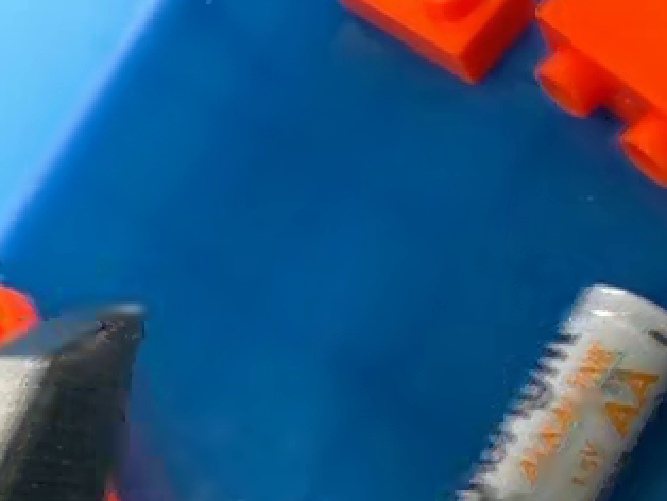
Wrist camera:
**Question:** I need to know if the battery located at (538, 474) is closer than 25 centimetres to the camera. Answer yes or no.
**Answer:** yes

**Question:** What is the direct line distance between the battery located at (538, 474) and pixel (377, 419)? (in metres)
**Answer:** 0.031 metres

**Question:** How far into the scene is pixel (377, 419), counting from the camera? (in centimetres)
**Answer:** 12.7 centimetres

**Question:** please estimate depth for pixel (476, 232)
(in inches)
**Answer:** 5.1 inches

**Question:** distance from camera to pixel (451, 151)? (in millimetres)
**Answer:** 138 millimetres

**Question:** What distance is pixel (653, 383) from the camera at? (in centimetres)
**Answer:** 10.3 centimetres

